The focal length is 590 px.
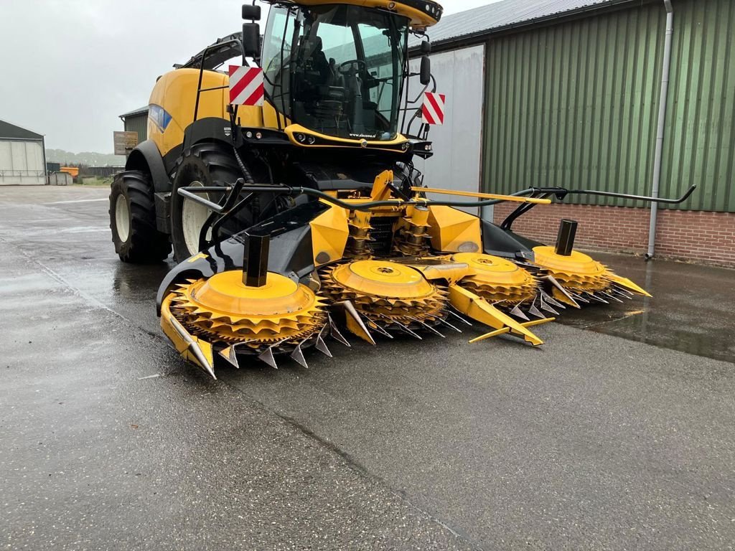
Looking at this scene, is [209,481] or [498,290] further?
[498,290]

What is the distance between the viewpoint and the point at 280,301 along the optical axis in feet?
12.5

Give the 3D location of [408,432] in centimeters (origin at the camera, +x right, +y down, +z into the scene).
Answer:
(21, 81, 303)

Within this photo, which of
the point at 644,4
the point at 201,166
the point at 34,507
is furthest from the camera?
the point at 644,4

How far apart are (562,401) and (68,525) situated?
2.61 m

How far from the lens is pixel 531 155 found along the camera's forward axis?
1142 cm

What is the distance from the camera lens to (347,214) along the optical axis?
199 inches

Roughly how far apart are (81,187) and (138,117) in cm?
687

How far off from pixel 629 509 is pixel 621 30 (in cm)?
954

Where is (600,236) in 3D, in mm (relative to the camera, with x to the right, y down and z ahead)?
(4128, -693, 10414)

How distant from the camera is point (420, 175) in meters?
7.12

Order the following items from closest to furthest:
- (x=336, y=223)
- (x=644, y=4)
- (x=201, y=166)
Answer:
1. (x=336, y=223)
2. (x=201, y=166)
3. (x=644, y=4)

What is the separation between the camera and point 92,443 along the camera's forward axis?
287cm

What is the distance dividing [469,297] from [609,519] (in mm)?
2589

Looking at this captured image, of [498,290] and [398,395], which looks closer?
[398,395]

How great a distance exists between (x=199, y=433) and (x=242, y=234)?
2.05 meters

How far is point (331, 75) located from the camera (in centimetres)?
595

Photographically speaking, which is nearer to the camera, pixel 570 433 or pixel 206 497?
pixel 206 497

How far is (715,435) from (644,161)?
25.1ft

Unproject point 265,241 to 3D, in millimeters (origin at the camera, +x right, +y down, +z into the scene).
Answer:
(-675, -225, 3875)

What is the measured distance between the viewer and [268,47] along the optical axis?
20.1 feet

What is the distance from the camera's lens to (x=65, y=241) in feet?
36.2

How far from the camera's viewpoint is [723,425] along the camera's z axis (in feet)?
10.5
